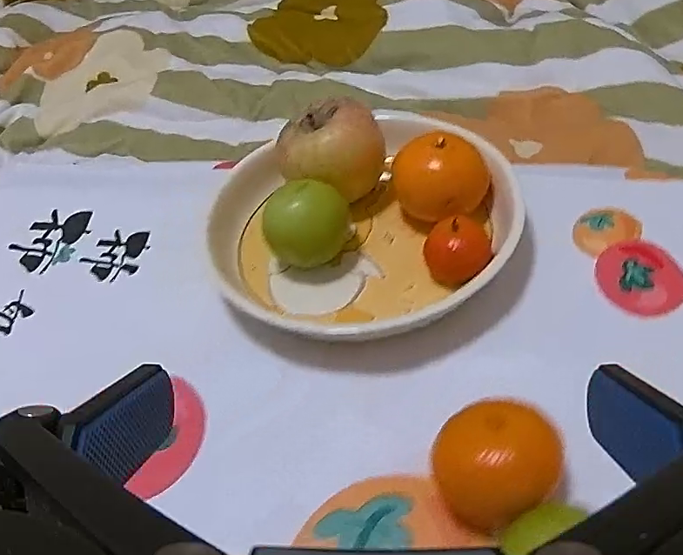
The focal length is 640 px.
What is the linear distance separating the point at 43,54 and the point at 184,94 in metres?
0.435

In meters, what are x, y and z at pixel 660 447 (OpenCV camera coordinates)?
(0.053, 0.030, 0.097)

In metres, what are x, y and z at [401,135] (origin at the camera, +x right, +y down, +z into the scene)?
(0.043, -0.101, 0.454)

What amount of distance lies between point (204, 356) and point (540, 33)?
715 mm

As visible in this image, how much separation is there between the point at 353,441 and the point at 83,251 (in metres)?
0.259

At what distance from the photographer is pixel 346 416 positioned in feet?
1.087

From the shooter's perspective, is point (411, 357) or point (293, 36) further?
point (293, 36)

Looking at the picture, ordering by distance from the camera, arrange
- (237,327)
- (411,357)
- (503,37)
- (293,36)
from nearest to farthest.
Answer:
1. (411,357)
2. (237,327)
3. (503,37)
4. (293,36)

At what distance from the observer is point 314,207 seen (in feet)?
1.224

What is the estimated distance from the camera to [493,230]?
0.391 meters

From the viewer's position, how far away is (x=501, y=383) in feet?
1.082

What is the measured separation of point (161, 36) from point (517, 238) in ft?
3.045

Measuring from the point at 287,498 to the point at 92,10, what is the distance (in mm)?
1344

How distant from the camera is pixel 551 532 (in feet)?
0.736

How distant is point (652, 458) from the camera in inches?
3.93

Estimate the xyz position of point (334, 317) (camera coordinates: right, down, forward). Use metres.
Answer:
(-0.004, 0.023, 0.371)

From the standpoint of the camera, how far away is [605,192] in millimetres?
420

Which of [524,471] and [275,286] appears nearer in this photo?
[524,471]

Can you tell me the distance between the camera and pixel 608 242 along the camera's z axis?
0.386 metres

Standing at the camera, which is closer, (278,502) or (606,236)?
(278,502)

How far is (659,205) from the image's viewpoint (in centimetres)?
40.1

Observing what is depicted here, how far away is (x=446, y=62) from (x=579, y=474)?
27.60 inches

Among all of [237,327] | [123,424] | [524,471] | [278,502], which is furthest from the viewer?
[237,327]
